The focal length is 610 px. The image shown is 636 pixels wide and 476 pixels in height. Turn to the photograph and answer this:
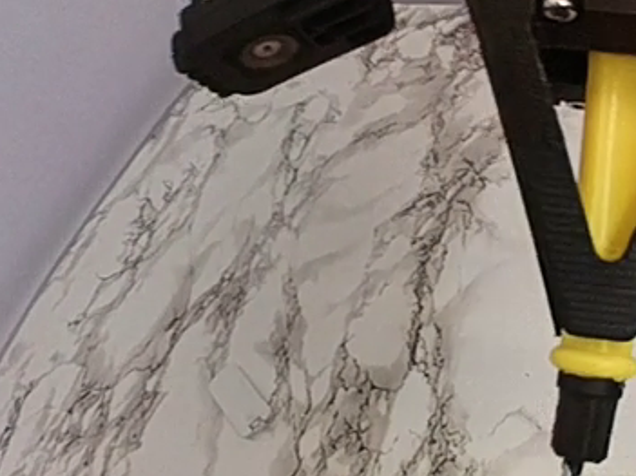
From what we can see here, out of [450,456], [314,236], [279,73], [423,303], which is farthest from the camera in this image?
[314,236]

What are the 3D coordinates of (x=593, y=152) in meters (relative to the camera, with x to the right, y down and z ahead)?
(0.053, -0.018, 0.111)

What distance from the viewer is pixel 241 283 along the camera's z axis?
1.570ft

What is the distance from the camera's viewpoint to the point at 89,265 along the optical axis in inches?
22.57

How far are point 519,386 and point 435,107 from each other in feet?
0.90

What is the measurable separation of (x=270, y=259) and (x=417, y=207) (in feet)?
0.40

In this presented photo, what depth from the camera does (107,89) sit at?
25.62 inches

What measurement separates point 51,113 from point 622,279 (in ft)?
2.01

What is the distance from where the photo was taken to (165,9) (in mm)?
692

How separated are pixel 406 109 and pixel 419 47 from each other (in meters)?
0.10

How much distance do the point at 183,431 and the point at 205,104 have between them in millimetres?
385

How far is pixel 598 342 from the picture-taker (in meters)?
0.11

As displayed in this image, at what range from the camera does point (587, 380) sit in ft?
0.36

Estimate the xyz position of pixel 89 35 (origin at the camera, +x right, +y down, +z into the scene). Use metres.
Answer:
(-0.251, -0.221, 0.615)

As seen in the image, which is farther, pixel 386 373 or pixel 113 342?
pixel 113 342

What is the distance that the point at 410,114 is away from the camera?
1.737 ft

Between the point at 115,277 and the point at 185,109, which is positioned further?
the point at 185,109

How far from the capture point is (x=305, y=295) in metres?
0.45

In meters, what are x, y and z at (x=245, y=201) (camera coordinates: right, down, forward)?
(-0.064, -0.032, 0.537)

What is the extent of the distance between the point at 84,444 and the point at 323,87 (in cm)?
39.7

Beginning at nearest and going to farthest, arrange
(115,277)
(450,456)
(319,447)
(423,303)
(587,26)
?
(587,26) < (450,456) < (319,447) < (423,303) < (115,277)

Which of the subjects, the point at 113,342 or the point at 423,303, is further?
the point at 113,342

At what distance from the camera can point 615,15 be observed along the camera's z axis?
10.0cm
